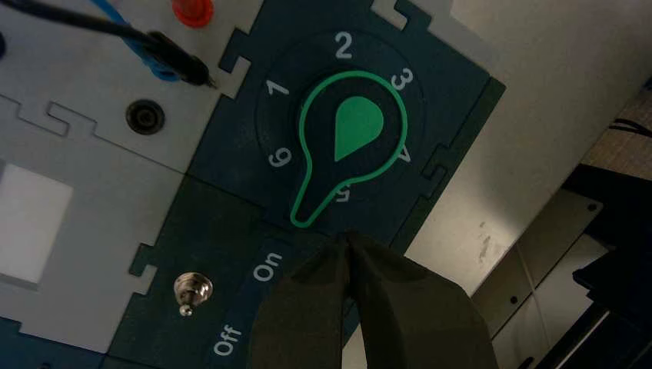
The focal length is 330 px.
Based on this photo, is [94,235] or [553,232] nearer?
[94,235]

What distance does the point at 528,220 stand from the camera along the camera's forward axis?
0.275m

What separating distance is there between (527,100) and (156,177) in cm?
25.1

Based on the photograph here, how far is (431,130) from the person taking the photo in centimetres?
14.7

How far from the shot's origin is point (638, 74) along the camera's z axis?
251 millimetres

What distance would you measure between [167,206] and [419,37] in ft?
0.413

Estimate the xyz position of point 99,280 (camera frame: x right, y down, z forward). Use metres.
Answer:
(-0.099, 0.042, 0.145)

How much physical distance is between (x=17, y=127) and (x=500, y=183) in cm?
28.9

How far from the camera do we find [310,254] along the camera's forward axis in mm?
157

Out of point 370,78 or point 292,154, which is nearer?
point 370,78

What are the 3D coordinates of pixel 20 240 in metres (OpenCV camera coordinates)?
(-0.125, 0.022, 0.136)

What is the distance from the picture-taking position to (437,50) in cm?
13.8

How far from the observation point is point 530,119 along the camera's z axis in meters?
0.248

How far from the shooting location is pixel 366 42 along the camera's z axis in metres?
0.133

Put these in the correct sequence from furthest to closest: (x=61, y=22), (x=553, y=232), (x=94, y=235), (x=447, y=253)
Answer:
(x=553, y=232)
(x=447, y=253)
(x=94, y=235)
(x=61, y=22)

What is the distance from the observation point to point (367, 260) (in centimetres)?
10.3

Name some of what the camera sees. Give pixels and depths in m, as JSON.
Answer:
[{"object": "metal toggle switch", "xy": [191, 290], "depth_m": 0.149}, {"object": "knob", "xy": [354, 130], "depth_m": 0.122}]

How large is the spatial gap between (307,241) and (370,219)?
0.031 m
